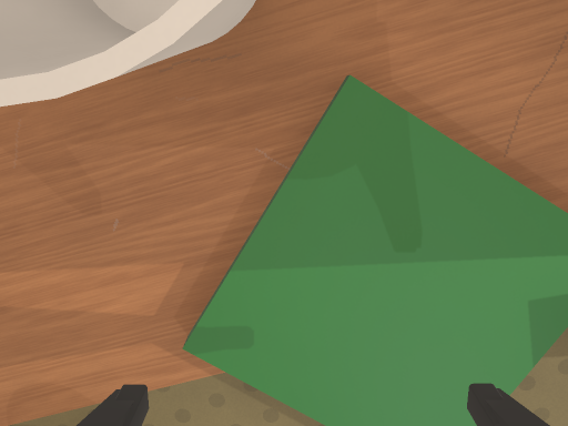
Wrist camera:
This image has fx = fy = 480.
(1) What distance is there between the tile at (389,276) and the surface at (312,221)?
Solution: About 3.1 centimetres
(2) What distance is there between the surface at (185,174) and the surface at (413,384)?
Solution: About 10.4 centimetres
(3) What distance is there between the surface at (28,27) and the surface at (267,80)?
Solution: About 6.9 centimetres
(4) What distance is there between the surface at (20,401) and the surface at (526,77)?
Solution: About 20.9 centimetres
